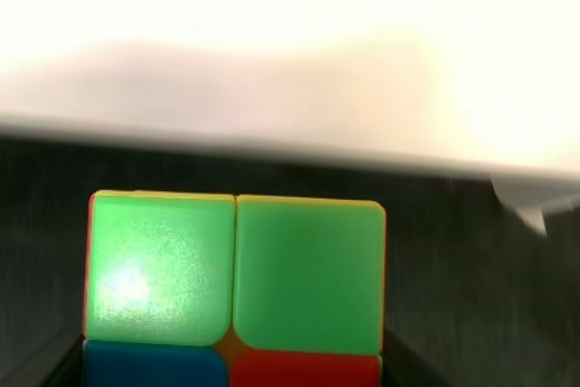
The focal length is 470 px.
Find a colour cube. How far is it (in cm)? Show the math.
Pixel: (235, 304)
Endpoints: (85, 311), (384, 322)
Apparent span = √((384 − 85)² + (322 − 311)²) = 299 px
Actual span ≈ 5.4 cm
Depth = focal length × actual span / apparent span = 470 × 5.4 / 299 = 8.5 cm
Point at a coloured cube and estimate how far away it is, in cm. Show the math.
Pixel: (310, 240)
Endpoints: (307, 350), (312, 199)
Apparent span = √((312 − 307)² + (350 − 199)²) = 151 px
Actual span ≈ 2.7 cm
Depth = focal length × actual span / apparent span = 470 × 2.7 / 151 = 8.4 cm
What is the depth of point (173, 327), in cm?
8.5
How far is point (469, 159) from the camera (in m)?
0.228
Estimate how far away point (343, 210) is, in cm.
8.6
